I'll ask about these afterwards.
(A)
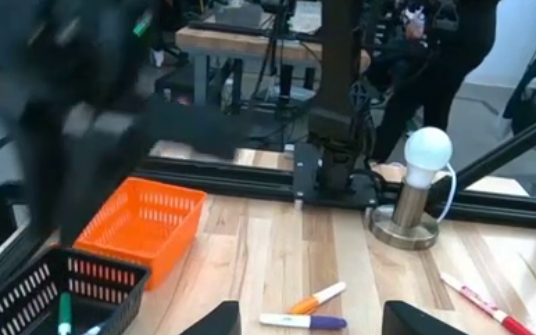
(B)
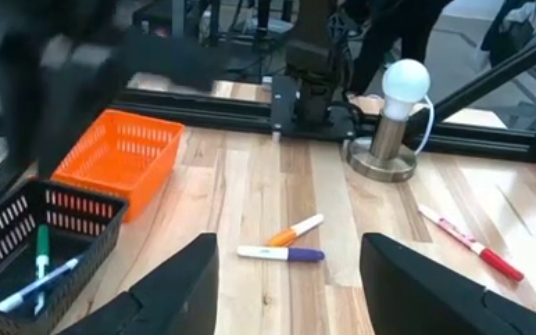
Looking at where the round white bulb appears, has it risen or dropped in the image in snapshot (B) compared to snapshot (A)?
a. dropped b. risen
b. risen
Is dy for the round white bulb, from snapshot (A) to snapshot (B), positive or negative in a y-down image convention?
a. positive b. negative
b. negative
